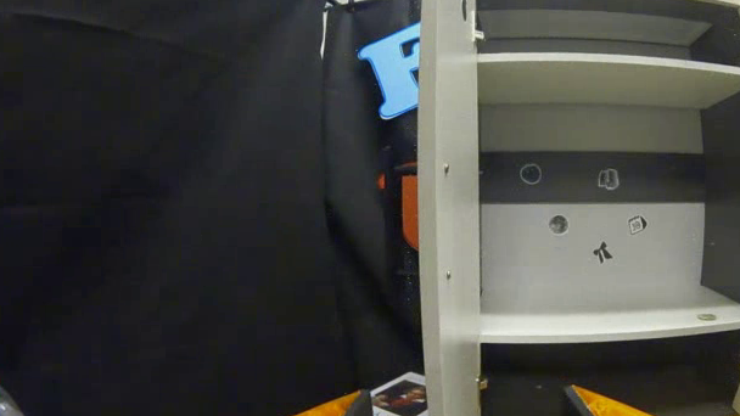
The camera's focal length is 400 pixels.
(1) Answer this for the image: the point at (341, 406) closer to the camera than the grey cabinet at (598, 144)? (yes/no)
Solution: Yes.
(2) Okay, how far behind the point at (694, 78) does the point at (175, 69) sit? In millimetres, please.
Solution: Roughly 301 millimeters.
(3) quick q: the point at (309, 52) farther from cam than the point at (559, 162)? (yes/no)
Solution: Yes.
